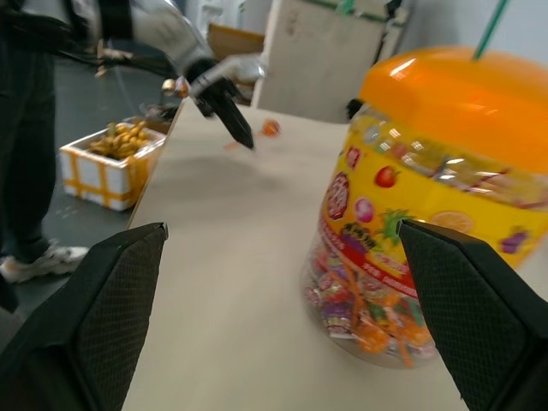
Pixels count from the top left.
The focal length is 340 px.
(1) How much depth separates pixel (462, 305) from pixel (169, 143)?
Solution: ~18.0 inches.
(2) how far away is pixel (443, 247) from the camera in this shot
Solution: ~3.1 inches.
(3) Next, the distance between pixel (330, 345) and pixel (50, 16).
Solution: ~16.2 inches.
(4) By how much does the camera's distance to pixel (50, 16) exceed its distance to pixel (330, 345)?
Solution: ~2.6 inches.
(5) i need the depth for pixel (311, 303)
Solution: ~11.8 inches.
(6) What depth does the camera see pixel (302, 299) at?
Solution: ~12.1 inches.
